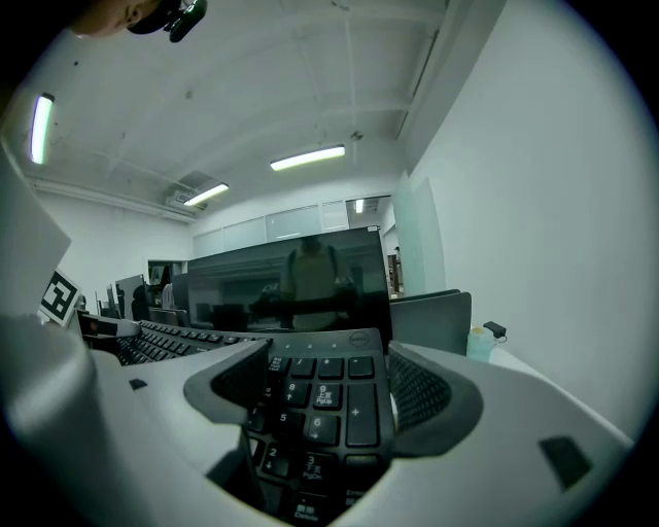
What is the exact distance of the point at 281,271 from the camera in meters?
0.369

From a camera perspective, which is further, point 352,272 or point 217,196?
point 217,196

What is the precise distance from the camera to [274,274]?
0.370 meters

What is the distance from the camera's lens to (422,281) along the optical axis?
77.75 inches

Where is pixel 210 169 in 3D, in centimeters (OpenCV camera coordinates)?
(-256.2, -212.2, 256.9)

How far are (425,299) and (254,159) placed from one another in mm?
3768

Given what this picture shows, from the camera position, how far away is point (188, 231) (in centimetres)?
331.4

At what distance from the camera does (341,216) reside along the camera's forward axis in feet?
9.186

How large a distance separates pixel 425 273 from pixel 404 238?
0.732m

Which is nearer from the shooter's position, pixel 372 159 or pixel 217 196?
pixel 372 159

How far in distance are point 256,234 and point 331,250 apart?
315.0 cm

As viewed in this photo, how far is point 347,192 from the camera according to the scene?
2.758 meters

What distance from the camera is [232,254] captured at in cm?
39.4

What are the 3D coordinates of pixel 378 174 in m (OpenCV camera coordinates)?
(0.960, -1.775, 2.655)

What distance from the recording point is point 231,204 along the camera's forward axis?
3080 millimetres

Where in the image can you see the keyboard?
(326, 395)

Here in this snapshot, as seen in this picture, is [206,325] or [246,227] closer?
[206,325]

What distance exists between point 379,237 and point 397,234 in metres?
2.573
